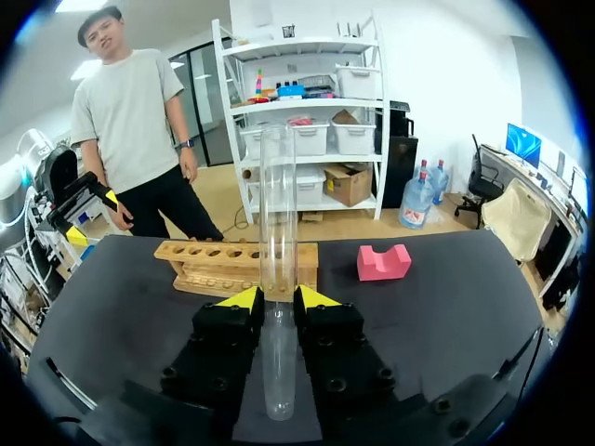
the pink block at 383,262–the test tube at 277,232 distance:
24.3 cm.
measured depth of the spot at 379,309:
23.4 cm.
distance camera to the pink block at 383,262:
27.8 cm.
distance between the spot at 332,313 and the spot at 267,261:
4.5 cm.
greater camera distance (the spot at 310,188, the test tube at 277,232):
The spot at 310,188.
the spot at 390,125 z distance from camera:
142.1 cm.
